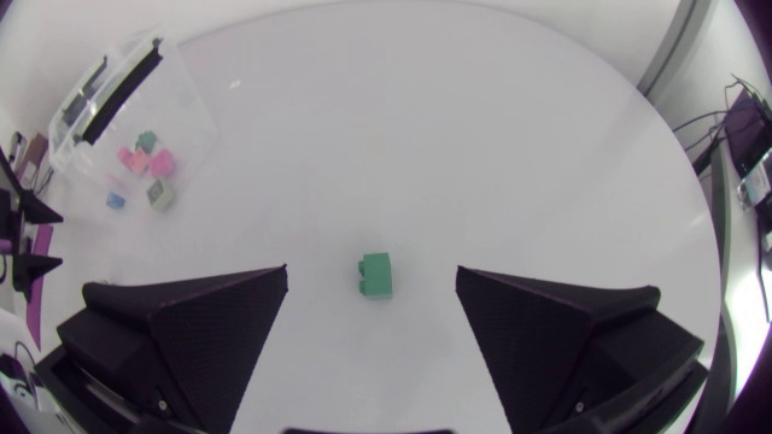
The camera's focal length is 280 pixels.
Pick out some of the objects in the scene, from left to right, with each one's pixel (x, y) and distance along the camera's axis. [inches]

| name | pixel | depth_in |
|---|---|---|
| green toy brick | [146, 141] | 8.1 |
| pink toy brick | [162, 164] | 9.5 |
| green toy brick | [375, 269] | 7.7 |

